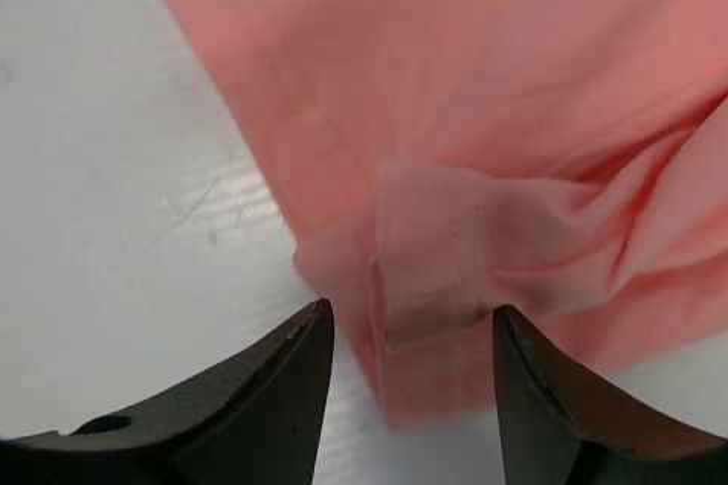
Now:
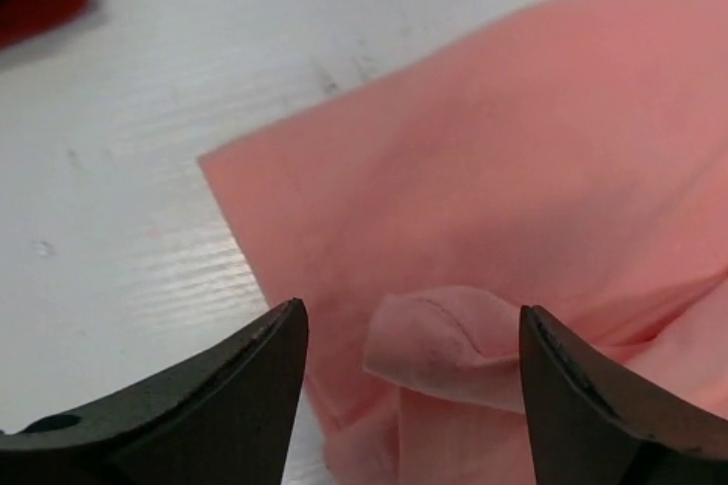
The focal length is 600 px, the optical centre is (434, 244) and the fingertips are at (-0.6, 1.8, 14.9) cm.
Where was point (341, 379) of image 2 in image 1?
[311, 185]
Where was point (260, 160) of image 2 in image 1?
out of view
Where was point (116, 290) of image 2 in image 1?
[80, 110]
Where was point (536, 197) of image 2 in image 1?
out of view
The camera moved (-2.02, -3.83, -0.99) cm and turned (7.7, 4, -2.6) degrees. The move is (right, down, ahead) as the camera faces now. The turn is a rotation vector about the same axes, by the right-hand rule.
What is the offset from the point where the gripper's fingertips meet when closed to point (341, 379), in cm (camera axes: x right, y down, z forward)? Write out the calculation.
Match in image 1: (311, 185)
Lens distortion: small
Corrected for the turn = (311, 185) rotated by (-7.7, -4, 2.6) degrees = (268, 259)
Shift in y = 259 − 379 = -120 px
Pixels from centre = 259 − 244 = 15 px
Depth = (focal length × move down − pixels from centre × move ahead) ÷ shift = (600 × (-3.83) − 15 × (-0.99)) ÷ (-120) = (-2298 − (-14.85)) ÷ (-120) = -2283.15 ÷ (-120) = 19.0 cm
Right of the camera = (x − centre x) × depth ÷ focal length = (341 − 434) × 19.0 ÷ 600 = -2.9 cm
Down from the camera = (y − centre y) × depth ÷ focal length = (379 − 244) × 19.0 ÷ 600 = 4.3 cm
Offset = (right, down, depth) − fingertips = (-2.9, 4.3, 19.0) − (-0.6, 1.8, 14.9) = (-2.3, 2.5, 4.1) cm
If I closed now, would that point be between the fingertips? no
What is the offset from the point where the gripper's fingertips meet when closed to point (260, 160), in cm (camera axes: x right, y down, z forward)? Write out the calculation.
Match in image 1: out of view, so can't triangulate
Depth ≈ 19.3 cm
Right of the camera = (x − centre x) × depth ÷ focal length = (260 − 434) × 19.3 ÷ 600 = -5.6 cm
Down from the camera = (y − centre y) × depth ÷ focal length = (160 − 244) × 19.3 ÷ 600 = -2.7 cm
Offset = (right, down, depth) − fingertips = (-5.6, -2.7, 19.3) − (-0.6, 1.8, 14.9) = (-5.0, -4.5, 4.4) cm
If I closed now, would that point be between the fingertips? no
